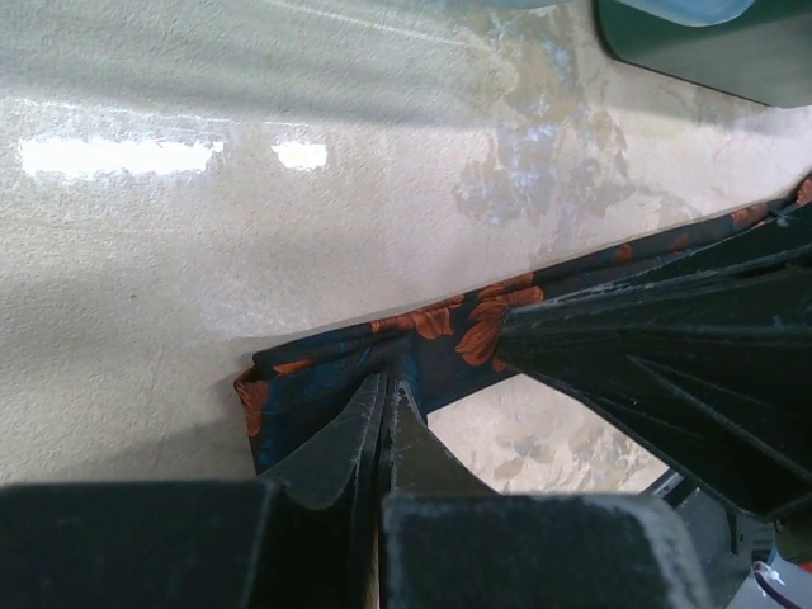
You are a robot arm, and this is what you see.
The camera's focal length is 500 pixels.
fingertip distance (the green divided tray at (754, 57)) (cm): 24.4
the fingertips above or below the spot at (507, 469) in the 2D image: above
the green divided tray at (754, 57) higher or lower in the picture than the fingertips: higher
